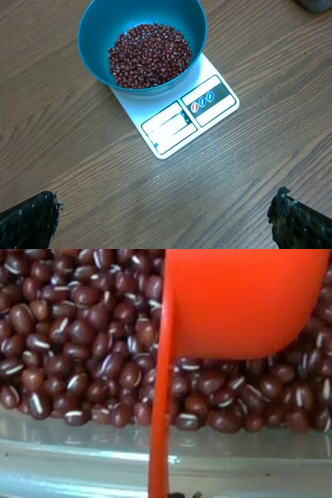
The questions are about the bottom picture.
- range to point 88,271: 14.0 centimeters
- farther from camera (point 326,309 vs point 191,330): point 326,309
- 3D distance between point 88,271 and point 243,397: 5.5 centimeters
- measured depth of point 243,397: 13.1 centimeters
- point 226,405 distance from lens: 13.1 centimeters
- depth reading for point 63,312: 14.0 centimeters
